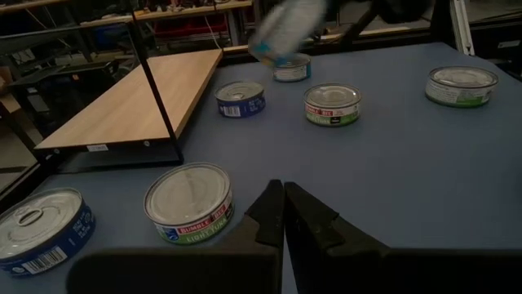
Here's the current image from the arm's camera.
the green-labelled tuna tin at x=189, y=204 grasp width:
8 centimetres
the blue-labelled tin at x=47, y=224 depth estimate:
25 centimetres
